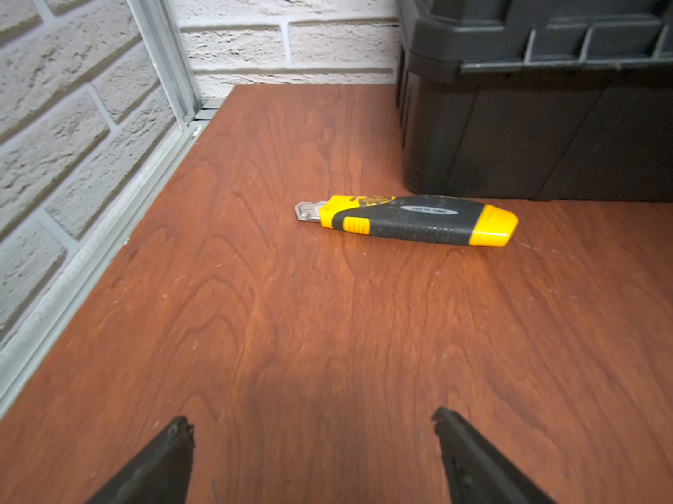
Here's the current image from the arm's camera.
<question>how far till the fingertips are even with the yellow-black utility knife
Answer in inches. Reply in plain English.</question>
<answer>I'd say 5.1 inches.</answer>
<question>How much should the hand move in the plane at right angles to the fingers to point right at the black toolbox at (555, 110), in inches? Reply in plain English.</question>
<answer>You'd go 5.6 inches to the right and 3.4 inches up.</answer>
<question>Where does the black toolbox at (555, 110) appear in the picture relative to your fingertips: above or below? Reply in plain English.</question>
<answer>In the picture, the black toolbox at (555, 110) is above the fingertips.</answer>
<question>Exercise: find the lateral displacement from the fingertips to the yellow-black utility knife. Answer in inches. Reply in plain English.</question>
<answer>Looks like 2.5 inches to the right.</answer>
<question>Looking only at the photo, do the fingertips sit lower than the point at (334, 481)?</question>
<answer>No.</answer>
